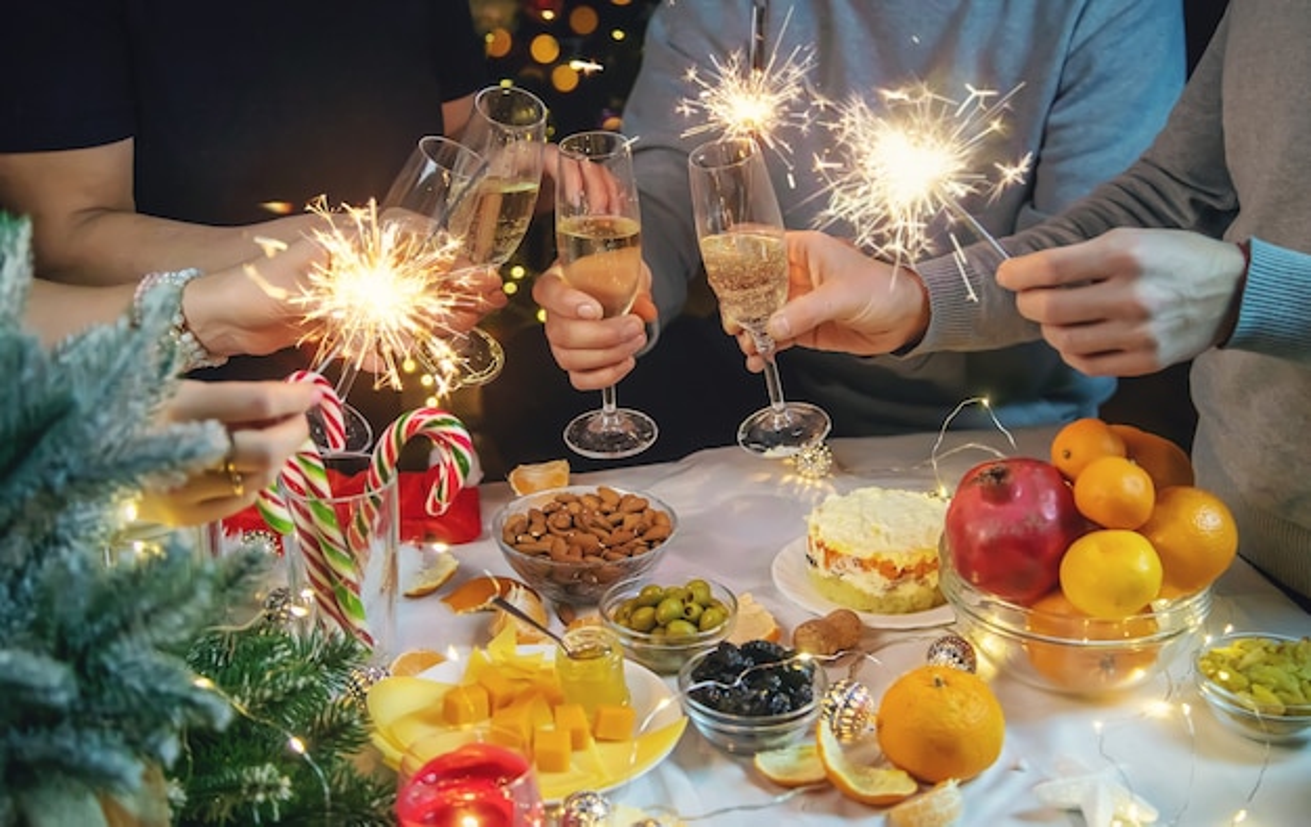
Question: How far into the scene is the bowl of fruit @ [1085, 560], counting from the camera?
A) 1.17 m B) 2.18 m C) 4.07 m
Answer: A

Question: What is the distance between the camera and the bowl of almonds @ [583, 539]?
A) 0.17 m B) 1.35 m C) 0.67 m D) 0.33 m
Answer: B

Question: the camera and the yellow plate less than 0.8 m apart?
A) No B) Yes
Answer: A

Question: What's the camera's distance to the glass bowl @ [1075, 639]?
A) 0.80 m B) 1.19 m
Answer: B

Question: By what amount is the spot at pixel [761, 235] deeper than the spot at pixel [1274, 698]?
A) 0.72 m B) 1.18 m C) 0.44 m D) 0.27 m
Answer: D

